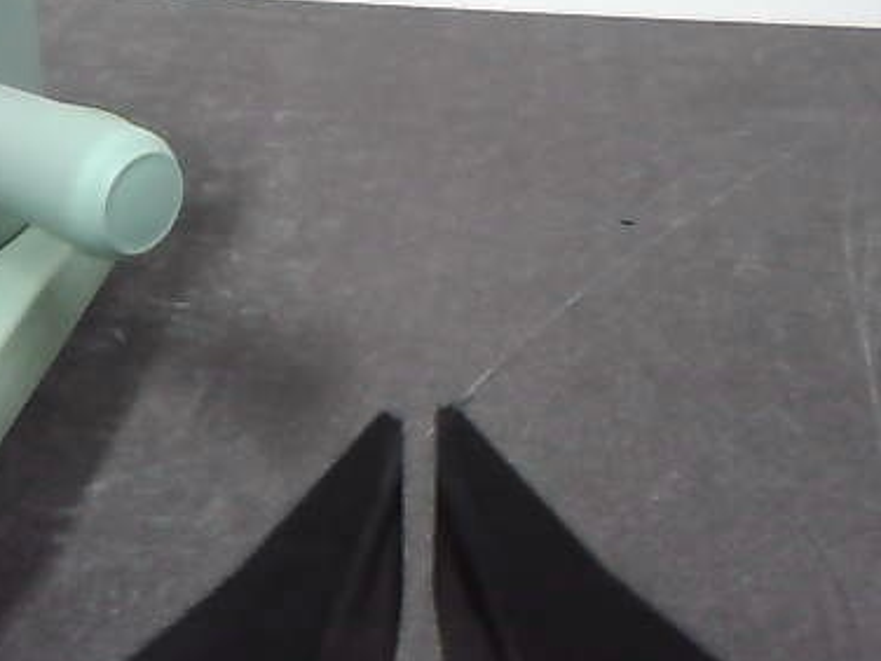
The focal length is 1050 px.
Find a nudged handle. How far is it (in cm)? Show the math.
Location: (76, 172)
Edge pixels: (0, 204), (52, 101)
Span in the image = √((52 - 0)² + (204 - 101)²) = 115 px
True span ≈ 2.7 cm
Depth = focal length · true span / span in the image = 1050 · 2.7 / 115 = 24.7 cm
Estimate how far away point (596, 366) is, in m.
0.37
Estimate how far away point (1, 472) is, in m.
0.32
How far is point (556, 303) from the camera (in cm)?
40.3
